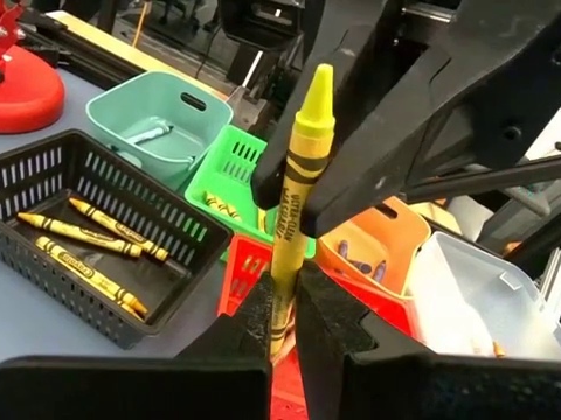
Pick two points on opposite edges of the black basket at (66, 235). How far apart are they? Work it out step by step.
Physical size ≈ 11.0 cm
Opposite edges: (32, 282), (122, 159)
Size in the image = sqrt((122 - 32)^2 + (282 - 159)^2) = 152 px
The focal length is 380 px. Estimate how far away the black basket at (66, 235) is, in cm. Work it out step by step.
Distance from the camera = focal length * physical size / size in the image = 380 * 11.0 / 152 = 27.5 cm
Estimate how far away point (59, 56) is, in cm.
45.4
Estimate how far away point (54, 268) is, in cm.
21.2
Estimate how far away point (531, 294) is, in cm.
39.1
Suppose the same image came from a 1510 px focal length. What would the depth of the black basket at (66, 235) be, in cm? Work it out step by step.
Distance from the camera = focal length * physical size / size in the image = 1510 * 11.0 / 152 = 109.3 cm
